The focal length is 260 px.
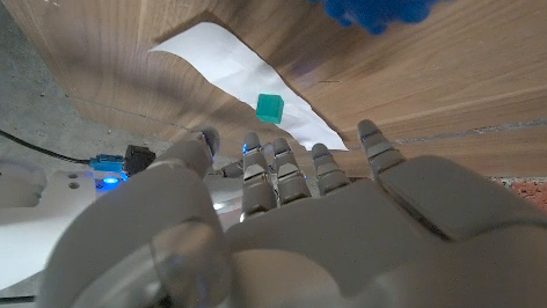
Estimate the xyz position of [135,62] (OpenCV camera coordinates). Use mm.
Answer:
(-158, -96, 283)

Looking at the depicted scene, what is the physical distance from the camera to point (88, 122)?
712 mm

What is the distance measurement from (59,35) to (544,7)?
15.01 inches

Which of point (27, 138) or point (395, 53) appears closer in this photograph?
point (395, 53)

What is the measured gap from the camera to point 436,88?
0.767 ft

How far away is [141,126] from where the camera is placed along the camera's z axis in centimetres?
63.0

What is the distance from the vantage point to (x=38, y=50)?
0.30 m

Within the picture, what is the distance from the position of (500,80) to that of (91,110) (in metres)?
0.70

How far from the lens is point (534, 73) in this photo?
0.19 metres

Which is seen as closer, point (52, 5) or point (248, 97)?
point (52, 5)

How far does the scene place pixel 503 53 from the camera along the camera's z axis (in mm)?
178

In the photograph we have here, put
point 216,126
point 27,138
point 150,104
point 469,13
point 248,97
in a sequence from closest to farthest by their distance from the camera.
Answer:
point 469,13, point 248,97, point 150,104, point 216,126, point 27,138

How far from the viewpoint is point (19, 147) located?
65.3 cm

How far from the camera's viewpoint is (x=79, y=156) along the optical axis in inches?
27.53

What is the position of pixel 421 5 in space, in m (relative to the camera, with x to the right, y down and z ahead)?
(0.042, -0.039, 0.074)

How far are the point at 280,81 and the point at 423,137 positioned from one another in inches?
9.02

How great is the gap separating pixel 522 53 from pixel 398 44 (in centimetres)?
7.7

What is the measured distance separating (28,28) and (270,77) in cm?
25.5

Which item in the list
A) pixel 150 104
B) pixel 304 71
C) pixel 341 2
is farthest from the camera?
pixel 150 104

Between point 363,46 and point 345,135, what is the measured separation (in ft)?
0.79

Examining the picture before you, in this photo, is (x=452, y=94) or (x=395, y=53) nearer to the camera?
(x=395, y=53)

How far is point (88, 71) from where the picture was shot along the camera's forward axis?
1.112 feet

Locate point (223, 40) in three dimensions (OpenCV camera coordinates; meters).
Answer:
(-0.041, -0.087, 0.208)
